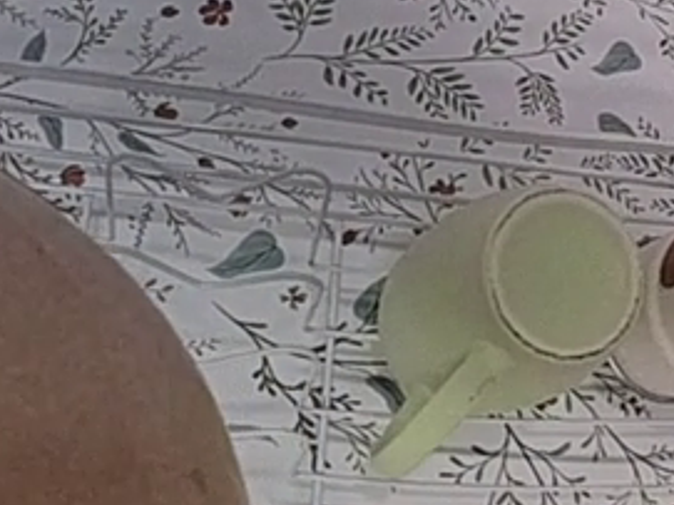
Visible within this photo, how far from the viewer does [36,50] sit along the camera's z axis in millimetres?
385

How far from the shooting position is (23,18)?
0.388 metres

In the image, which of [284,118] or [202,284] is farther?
[284,118]

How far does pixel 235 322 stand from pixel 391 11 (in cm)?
17.7

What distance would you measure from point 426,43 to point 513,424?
19.1cm

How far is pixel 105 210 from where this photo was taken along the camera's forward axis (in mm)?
374

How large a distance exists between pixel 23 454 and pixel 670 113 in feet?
1.436

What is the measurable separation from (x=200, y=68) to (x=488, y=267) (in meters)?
0.200

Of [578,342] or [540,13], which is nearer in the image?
[578,342]

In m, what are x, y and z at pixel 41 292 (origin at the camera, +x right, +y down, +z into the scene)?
(-0.025, 0.004, 0.068)

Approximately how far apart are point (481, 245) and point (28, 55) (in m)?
0.246

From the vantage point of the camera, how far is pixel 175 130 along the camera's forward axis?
15.26 inches

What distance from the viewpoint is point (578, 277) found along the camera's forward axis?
26.4 centimetres

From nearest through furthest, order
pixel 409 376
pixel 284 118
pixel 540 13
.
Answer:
pixel 409 376 < pixel 284 118 < pixel 540 13

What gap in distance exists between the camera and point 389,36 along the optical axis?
0.417 metres

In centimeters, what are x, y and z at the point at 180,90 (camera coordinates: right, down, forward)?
(-7.4, -7.7, 39.2)

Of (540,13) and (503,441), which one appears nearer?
(503,441)

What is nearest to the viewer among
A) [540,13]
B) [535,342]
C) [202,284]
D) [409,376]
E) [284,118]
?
[535,342]

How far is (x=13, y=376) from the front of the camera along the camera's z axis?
0.061 meters

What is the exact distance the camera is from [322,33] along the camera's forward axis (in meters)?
0.411

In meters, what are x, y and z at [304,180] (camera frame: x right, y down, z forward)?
(-0.015, -0.033, 0.392)

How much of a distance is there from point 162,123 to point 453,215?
0.155 m

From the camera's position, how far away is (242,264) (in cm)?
37.9
